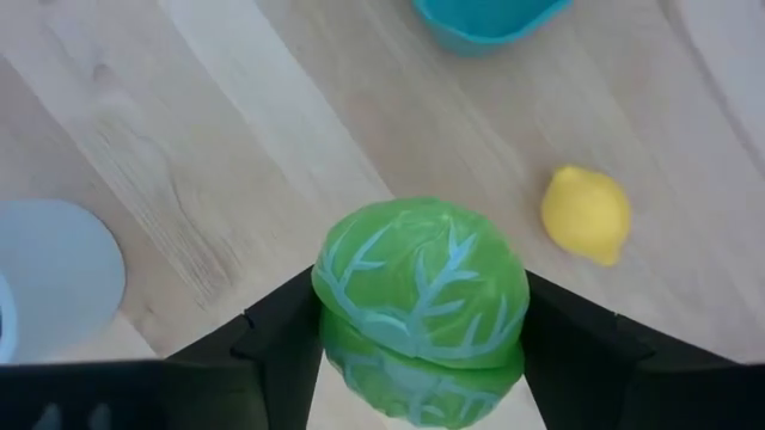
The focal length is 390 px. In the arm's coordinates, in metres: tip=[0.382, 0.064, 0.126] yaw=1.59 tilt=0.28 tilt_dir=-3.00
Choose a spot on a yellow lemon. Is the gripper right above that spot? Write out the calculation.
Yellow lemon: pixel (586, 203)
Spot straight below the gripper: (421, 286)
Offset right in the picture ≈ 0.089 m
Offset up in the picture ≈ 0.019 m
Picture right, in the arm's axes = (cos(yaw), sin(yaw)) = (cos(1.59), sin(1.59)) = (-0.019, 1.000)
Picture up, in the arm's axes = (-sin(yaw), cos(yaw)) = (-1.000, -0.019)
Move = offset right * picture right + offset up * picture up = 0.089 * (-0.019, 1.000) + 0.019 * (-1.000, -0.019) = (-0.021, 0.089) m
Target = tip + move = (0.382, 0.064) + (-0.021, 0.089) = (0.361, 0.153) m
Distance to move = sqrt((-0.021)^2 + 0.089^2) = 0.091 m
Lined up (within 0.02 m)? 0.091 >= 0.02, so no
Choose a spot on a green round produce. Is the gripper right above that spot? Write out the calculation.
Green round produce: pixel (418, 276)
Spot straight below the gripper: (421, 286)
Offset right in the picture ≈ -0.002 m
Offset up in the picture ≈ 0.010 m
Picture right, in the arm's axes = (cos(yaw), sin(yaw)) = (cos(1.59), sin(1.59)) = (-0.019, 1.000)
Picture up, in the arm's axes = (-sin(yaw), cos(yaw)) = (-1.000, -0.019)
Move = offset right * picture right + offset up * picture up = -0.002 * (-0.019, 1.000) + 0.010 * (-1.000, -0.019) = (-0.010, -0.002) m
Target = tip + move = (0.382, 0.064) + (-0.010, -0.002) = (0.372, 0.062) m
Distance to move = sqrt((-0.010)^2 + (-0.002)^2) = 0.010 m
Lined up (within 0.02 m)? 0.010 < 0.02, so yes
